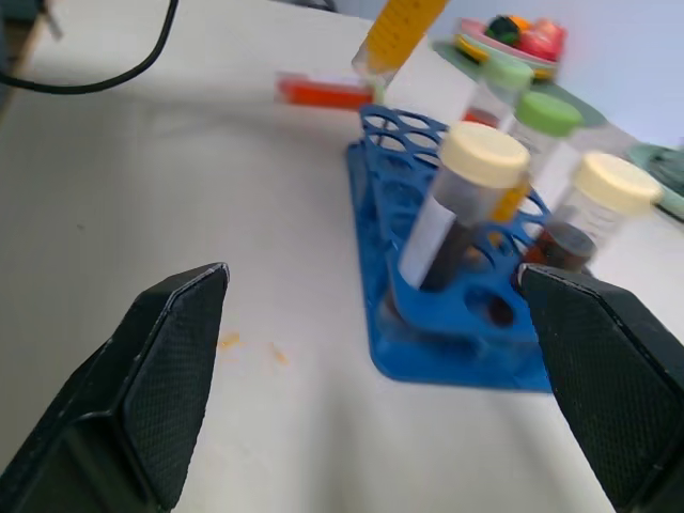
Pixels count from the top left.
Measured from the camera, the point at (x=492, y=274) is 23.0cm away.
Measured from the camera, the red tube at (x=321, y=93) is 43.5cm away.
Measured from the camera, the point at (x=317, y=320) is 23.2cm away.
Measured from the camera, the point at (x=384, y=155) is 30.2cm away.
Measured from the camera, the point at (x=234, y=257) is 25.2cm away.
Measured from the camera, the point at (x=464, y=219) is 18.1cm away.
From where the picture was taken, the point at (x=555, y=260) is about 21.0cm away.
The range from the camera to the point at (x=347, y=430) is 18.8cm.
